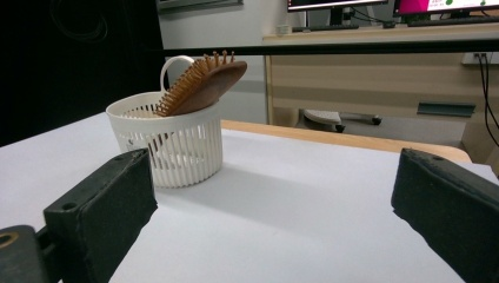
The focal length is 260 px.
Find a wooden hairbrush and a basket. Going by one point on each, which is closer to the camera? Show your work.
Wooden hairbrush: pixel (212, 74), depth: about 25.6 cm
Basket: pixel (180, 138), depth: about 30.7 cm
Depths: 25.6 < 30.7
Answer: wooden hairbrush
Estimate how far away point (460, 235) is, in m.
0.067
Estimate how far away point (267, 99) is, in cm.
158.8
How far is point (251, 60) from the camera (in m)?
1.533
